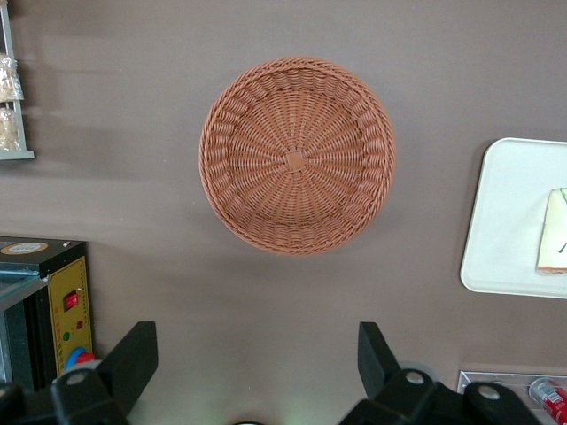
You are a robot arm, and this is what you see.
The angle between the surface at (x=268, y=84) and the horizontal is 62°.
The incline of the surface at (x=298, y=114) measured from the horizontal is 2°.
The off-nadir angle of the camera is 12°.
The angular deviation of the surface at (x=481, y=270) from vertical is 89°.
